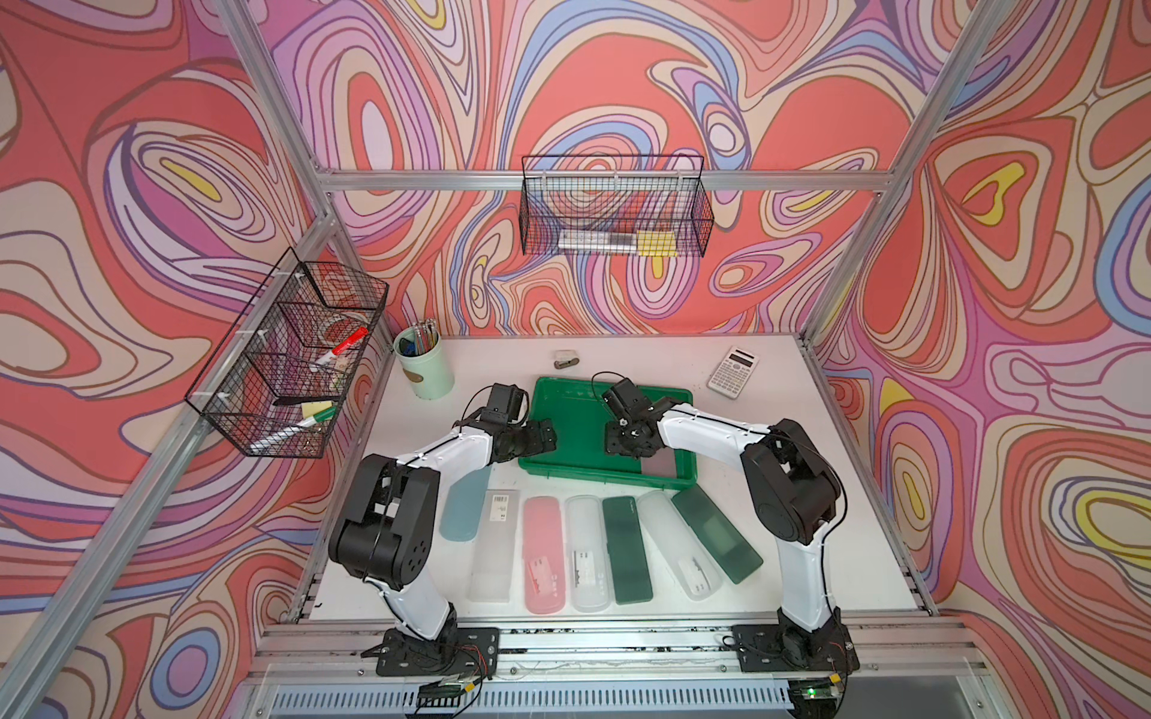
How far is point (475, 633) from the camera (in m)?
0.761
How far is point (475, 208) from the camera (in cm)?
98.4
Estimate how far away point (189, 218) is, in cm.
63.7
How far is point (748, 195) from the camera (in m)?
0.969
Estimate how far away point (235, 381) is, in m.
0.665
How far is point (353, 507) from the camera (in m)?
0.489
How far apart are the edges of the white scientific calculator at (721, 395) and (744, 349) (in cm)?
16.5
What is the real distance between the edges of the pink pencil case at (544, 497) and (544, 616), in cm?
22.2
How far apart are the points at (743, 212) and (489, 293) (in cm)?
65.1
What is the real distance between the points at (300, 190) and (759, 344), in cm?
116.1
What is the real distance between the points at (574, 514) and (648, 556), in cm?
16.8
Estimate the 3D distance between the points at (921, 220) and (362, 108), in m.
1.093
